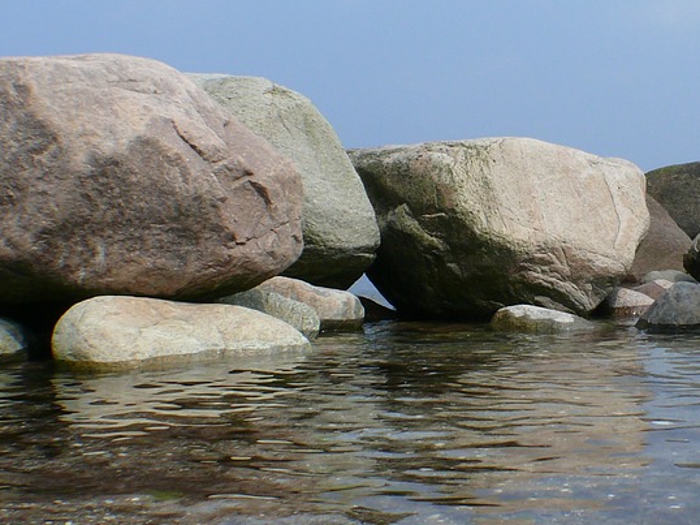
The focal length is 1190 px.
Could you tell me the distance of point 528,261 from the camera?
1514 cm

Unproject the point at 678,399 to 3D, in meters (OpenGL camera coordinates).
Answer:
(2.43, -1.02, -8.55)

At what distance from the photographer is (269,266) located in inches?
510

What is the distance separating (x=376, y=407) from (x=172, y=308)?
404cm

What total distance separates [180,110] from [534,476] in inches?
284

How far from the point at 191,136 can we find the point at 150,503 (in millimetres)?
6828

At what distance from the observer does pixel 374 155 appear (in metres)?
16.4

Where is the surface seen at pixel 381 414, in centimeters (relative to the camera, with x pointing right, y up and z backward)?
(23, -106, -832)

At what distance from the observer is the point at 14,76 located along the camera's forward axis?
1167 cm

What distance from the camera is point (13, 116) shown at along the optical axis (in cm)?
1151

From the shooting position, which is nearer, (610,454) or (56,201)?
(610,454)

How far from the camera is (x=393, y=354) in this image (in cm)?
1212

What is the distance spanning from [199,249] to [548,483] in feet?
22.7

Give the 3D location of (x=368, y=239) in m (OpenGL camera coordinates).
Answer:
(0.26, 0.30, -15.49)

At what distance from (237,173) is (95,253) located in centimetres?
165

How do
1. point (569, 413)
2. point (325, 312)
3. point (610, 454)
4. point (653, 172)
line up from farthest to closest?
point (653, 172), point (325, 312), point (569, 413), point (610, 454)

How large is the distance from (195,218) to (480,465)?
247 inches

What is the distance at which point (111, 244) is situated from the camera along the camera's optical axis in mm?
11842

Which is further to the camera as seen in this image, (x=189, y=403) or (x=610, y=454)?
(x=189, y=403)

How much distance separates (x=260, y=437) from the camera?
7.50 meters

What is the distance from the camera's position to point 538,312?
579 inches

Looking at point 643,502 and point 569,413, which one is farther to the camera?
point 569,413

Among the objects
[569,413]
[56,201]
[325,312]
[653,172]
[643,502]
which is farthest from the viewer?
[653,172]
